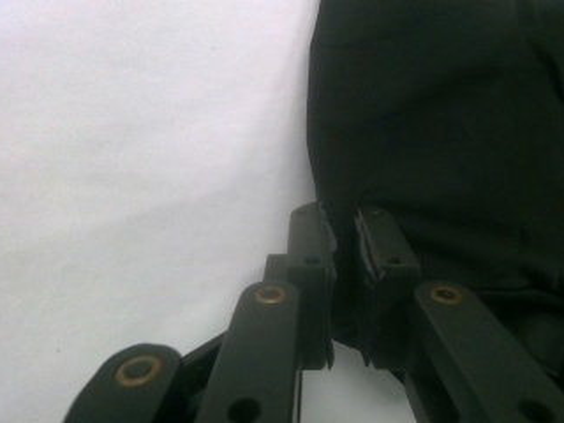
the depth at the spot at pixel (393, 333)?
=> Approximately 3.1 inches.
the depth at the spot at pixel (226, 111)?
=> Approximately 5.5 inches.
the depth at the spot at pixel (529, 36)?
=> Approximately 8.5 inches.
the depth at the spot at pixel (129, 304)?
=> Approximately 4.5 inches.
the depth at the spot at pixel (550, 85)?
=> Approximately 8.3 inches.
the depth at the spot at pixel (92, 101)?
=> Approximately 5.0 inches.
